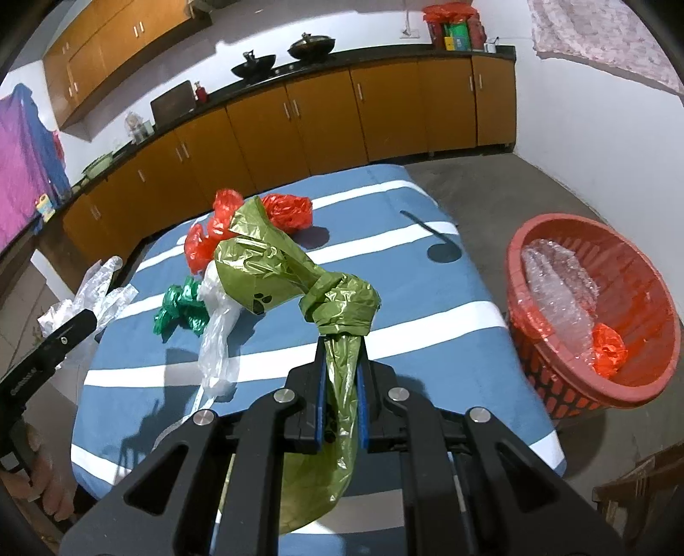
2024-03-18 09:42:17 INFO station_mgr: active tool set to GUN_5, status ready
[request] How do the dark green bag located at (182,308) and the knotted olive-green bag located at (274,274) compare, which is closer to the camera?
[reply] the knotted olive-green bag
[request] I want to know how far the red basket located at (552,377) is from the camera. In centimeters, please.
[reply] 16.5 cm
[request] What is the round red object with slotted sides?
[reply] A plastic basket
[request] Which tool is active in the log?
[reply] GUN_5
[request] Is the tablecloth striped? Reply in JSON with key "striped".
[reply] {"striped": true}
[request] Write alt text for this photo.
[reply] A gripper holds a knotted green plastic bag above a table with a blue and white striped cover in a kitchen.
